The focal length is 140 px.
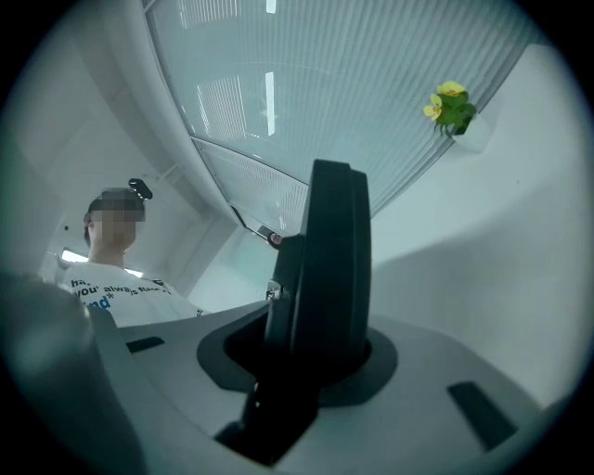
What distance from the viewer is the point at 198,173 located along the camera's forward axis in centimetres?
148.0

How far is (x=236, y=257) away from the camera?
2500mm

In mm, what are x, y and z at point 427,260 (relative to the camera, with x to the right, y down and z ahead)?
(299, 56, 253)

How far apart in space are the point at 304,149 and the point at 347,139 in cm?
20.8

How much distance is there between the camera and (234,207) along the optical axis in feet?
6.49

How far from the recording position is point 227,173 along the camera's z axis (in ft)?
3.74

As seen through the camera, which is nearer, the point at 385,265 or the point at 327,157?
the point at 385,265

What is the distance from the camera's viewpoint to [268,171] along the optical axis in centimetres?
84.7

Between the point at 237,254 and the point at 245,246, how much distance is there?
224 mm

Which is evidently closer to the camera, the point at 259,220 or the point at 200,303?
the point at 259,220

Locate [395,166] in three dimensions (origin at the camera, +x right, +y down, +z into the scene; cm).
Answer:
(36.2, -25.6, 42.4)

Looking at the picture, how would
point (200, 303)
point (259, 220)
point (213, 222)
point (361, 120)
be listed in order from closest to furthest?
point (361, 120) < point (259, 220) < point (200, 303) < point (213, 222)

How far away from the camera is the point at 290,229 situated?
4.807 ft

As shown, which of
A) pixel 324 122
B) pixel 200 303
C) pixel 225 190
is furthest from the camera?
pixel 200 303

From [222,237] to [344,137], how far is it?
9.092ft

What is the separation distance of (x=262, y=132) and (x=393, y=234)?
74.4 centimetres

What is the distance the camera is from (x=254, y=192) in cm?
119.3

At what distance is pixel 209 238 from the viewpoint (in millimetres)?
2581

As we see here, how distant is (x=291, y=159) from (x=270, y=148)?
0.13 m

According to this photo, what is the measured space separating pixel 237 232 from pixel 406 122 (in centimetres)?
285.2

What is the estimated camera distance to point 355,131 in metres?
0.40

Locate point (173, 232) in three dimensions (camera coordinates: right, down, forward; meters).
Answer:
(-2.317, -0.066, 2.120)

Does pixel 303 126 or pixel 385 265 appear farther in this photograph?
pixel 303 126
